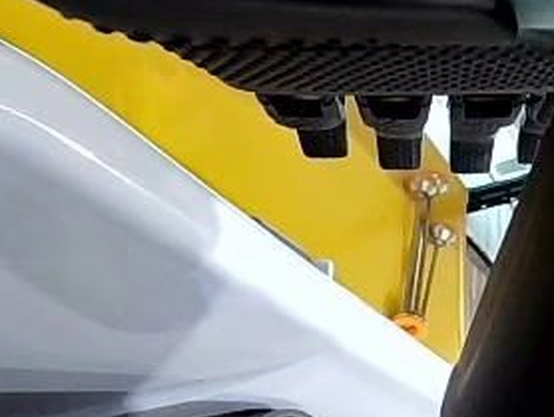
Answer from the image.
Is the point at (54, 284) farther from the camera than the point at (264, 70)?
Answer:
yep
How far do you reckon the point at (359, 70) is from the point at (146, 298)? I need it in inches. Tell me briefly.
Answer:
Just about 4 inches.
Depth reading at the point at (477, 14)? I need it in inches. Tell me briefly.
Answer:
Depth: 2 inches.
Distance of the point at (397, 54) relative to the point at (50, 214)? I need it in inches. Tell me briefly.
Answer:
Somewhere around 4 inches.
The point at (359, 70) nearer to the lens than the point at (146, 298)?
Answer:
yep
